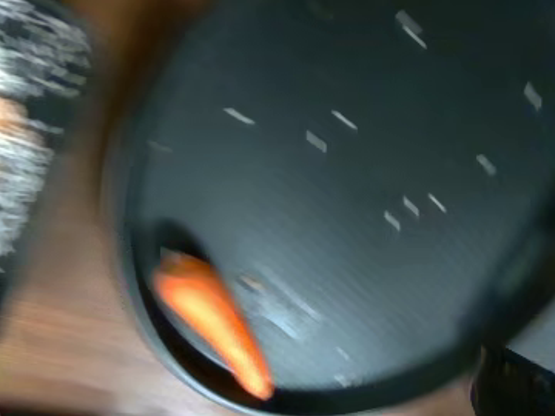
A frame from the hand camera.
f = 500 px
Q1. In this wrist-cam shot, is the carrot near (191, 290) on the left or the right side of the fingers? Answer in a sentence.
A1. Pretty sure it's left.

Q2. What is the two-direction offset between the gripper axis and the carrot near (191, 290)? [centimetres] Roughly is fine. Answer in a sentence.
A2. It's 3cm left and 11cm down.

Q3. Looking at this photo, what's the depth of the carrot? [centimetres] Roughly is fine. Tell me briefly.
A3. Approximately 30cm.

